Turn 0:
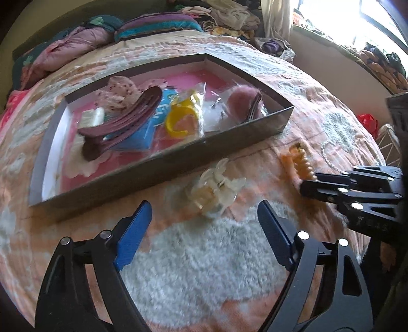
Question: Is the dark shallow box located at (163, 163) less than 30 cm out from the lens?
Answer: yes

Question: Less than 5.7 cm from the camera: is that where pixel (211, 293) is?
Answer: no

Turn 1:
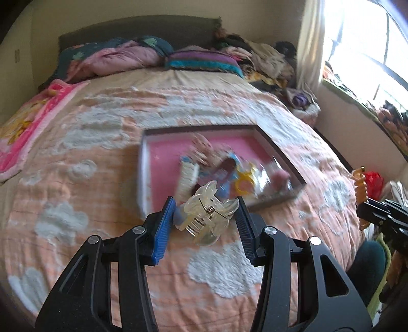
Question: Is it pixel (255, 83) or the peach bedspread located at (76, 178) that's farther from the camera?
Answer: pixel (255, 83)

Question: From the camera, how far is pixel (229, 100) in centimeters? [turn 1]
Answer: 63 cm

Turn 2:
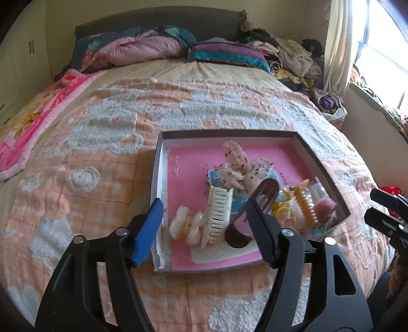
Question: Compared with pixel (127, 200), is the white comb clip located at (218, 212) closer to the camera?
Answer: yes

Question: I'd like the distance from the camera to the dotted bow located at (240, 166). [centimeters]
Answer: 24 cm

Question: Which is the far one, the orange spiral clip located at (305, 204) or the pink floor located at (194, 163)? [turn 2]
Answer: the pink floor

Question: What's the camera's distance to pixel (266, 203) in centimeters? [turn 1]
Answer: 24 cm

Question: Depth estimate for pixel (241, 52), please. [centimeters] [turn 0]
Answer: 42 cm

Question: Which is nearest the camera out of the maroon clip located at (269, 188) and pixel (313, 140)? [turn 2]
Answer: the maroon clip located at (269, 188)

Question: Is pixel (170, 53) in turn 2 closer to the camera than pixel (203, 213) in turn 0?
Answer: no

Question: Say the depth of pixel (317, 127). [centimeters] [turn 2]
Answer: 43 cm

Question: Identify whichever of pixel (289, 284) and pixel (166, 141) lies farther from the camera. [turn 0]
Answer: pixel (166, 141)

